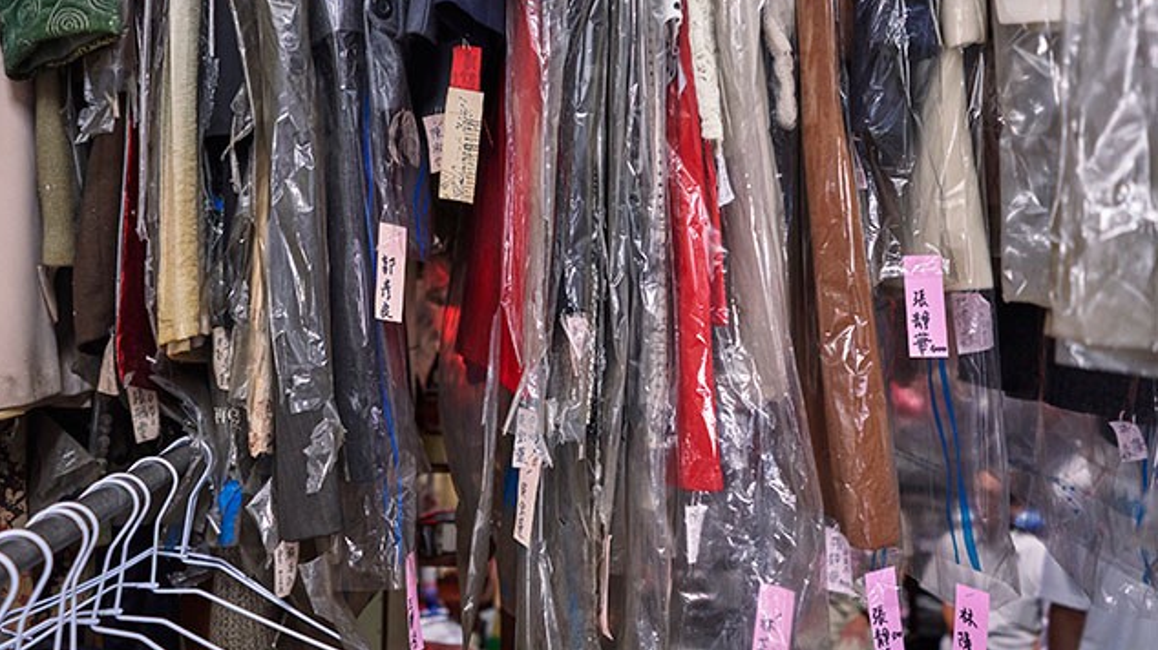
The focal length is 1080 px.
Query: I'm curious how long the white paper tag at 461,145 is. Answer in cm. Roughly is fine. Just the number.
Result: 9
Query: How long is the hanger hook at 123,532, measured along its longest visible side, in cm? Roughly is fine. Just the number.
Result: 10
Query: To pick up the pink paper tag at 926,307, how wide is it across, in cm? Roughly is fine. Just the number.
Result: 3
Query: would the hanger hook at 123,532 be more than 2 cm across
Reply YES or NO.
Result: YES
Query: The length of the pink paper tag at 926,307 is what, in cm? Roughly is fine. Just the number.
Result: 9
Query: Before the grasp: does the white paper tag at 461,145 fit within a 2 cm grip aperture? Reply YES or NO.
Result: NO
